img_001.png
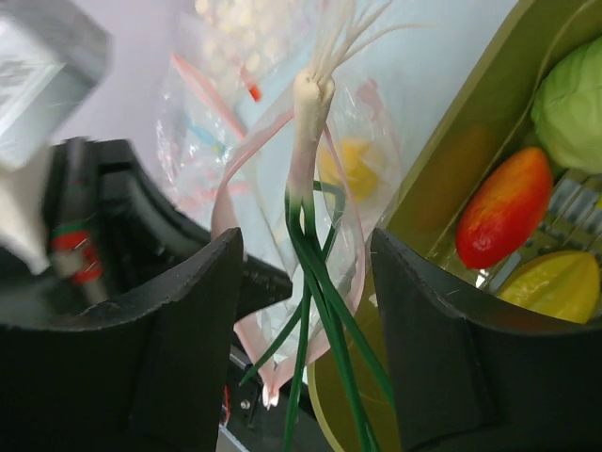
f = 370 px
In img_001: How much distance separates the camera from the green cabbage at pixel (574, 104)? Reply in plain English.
The photo places the green cabbage at pixel (574, 104) at a depth of 9.6 in.

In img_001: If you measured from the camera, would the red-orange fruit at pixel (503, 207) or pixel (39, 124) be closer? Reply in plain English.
From the camera's viewpoint, the closer of the red-orange fruit at pixel (503, 207) and pixel (39, 124) is pixel (39, 124).

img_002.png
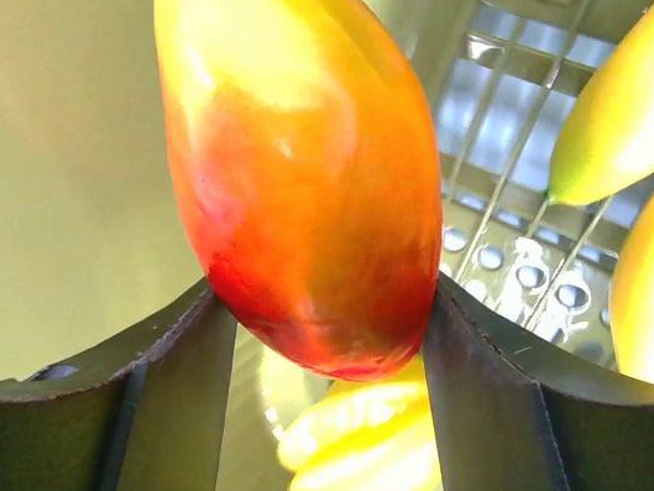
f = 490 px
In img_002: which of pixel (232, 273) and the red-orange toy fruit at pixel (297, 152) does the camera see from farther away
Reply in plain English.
Measured from the camera, the farther of pixel (232, 273) and the red-orange toy fruit at pixel (297, 152) is pixel (232, 273).

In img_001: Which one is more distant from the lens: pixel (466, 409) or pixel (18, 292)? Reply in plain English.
Of pixel (466, 409) and pixel (18, 292), the one sitting further away is pixel (18, 292).

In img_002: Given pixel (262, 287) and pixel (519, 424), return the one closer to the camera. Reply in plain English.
Of the two, pixel (262, 287) and pixel (519, 424), the one nearest the camera is pixel (519, 424).

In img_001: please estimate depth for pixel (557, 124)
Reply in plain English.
Pixel (557, 124) lies at roughly 10.1 in from the camera.

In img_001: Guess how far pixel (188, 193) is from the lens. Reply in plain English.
Looking through the camera, pixel (188, 193) is about 22.0 in away.

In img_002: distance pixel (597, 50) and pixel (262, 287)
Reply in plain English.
Taking depth into account, pixel (597, 50) and pixel (262, 287) are 5.0 in apart.

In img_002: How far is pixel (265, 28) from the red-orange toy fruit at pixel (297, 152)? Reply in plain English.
The segment joining pixel (265, 28) and the red-orange toy fruit at pixel (297, 152) has a length of 0.8 in.

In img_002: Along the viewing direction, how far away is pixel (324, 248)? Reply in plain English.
Pixel (324, 248) sits 3.8 in from the camera.

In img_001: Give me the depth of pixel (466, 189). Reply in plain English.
The depth of pixel (466, 189) is 11.6 in.

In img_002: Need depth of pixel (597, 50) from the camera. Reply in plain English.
From the lens, pixel (597, 50) is about 5.7 in away.

